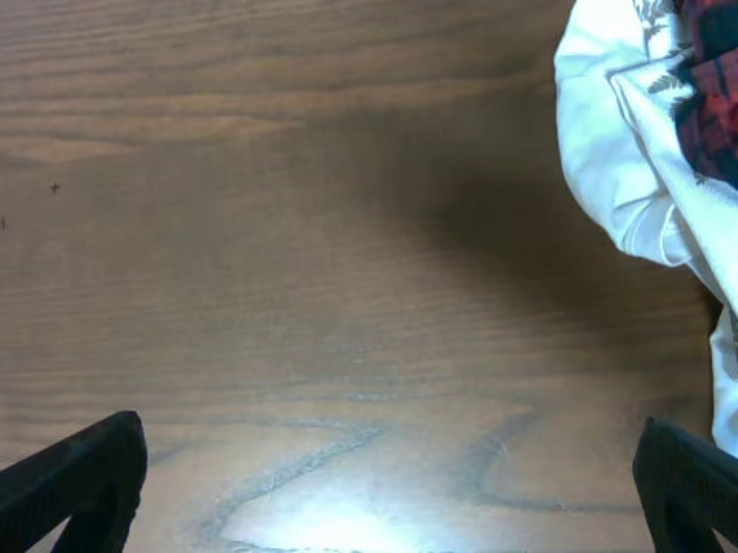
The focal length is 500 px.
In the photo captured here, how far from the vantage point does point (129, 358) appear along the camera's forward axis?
0.290 meters

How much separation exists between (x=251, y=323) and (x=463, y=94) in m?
0.182

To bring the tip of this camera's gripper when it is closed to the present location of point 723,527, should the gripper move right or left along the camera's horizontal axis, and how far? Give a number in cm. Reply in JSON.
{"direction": "right", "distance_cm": 4.8}

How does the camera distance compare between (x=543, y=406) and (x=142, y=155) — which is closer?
(x=543, y=406)

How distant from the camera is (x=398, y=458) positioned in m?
0.262

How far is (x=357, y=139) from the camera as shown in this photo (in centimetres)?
29.7

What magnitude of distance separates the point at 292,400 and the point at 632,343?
184 mm

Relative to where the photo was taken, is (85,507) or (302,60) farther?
(302,60)

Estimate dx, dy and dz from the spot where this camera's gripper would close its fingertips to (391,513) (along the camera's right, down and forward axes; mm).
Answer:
(8, 89, 163)

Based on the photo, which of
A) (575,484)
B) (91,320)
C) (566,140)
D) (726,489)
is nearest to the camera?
(726,489)

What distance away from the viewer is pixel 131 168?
31.2 cm

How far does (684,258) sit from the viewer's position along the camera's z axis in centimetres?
24.6

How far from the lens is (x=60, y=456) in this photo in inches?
2.96

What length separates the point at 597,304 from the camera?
0.263 m

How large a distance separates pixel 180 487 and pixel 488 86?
11.27 inches

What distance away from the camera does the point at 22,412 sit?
0.960 feet

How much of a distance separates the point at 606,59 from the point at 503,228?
110mm

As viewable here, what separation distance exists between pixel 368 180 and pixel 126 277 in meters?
0.154

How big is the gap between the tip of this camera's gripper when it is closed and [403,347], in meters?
0.178

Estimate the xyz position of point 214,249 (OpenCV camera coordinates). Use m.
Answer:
(-0.090, -0.016, 0.296)

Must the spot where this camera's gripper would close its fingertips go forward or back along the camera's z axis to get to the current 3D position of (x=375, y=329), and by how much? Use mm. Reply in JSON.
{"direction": "forward", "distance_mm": 181}

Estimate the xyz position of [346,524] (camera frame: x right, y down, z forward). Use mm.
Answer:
(-11, 129, 259)

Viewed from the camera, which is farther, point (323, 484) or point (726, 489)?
point (323, 484)

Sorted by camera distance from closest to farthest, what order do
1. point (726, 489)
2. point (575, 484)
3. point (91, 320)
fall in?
point (726, 489)
point (575, 484)
point (91, 320)

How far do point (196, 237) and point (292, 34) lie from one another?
141 millimetres

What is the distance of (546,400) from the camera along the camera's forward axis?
25.8 cm

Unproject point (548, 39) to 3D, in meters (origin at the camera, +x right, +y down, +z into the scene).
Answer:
(0.108, -0.143, 0.294)
